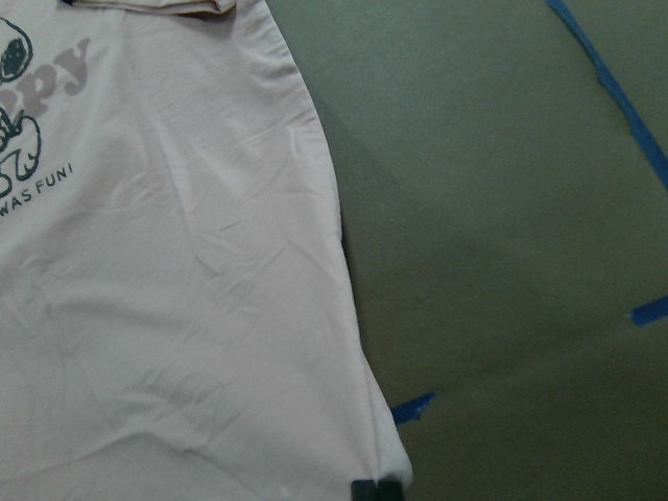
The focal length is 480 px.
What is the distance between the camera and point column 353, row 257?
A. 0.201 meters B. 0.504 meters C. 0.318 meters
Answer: C. 0.318 meters
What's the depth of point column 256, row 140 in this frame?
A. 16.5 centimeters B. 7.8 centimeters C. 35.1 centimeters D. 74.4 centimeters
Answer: C. 35.1 centimeters
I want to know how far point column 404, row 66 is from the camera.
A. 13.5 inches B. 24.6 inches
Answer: A. 13.5 inches
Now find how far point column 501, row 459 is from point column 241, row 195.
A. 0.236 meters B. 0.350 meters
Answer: A. 0.236 meters
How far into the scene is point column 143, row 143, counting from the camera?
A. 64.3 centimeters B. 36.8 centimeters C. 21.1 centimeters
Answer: B. 36.8 centimeters
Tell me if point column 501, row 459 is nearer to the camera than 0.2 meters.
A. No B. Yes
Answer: A. No
